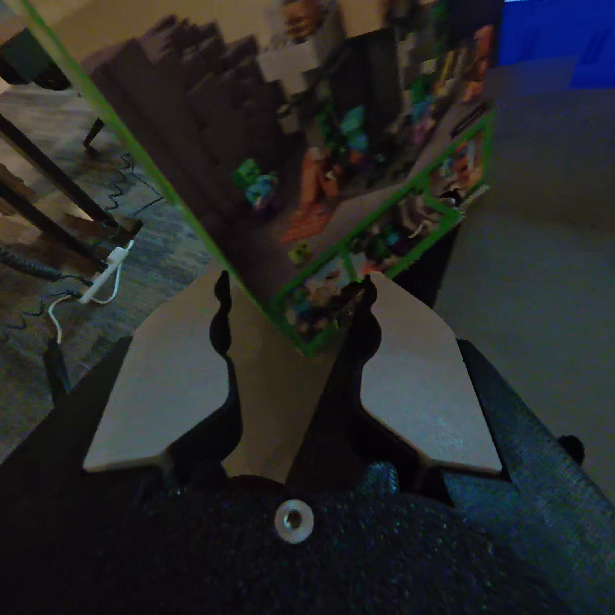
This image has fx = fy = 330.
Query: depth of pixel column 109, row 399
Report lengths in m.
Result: 0.072 metres
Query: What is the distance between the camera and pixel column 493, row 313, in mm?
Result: 207 millimetres
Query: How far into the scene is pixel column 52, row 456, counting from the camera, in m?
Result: 0.060 metres
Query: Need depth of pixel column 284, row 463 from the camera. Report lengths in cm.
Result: 19.5 centimetres
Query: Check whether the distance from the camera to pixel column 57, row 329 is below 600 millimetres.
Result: Nope
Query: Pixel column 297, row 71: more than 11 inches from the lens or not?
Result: Nope
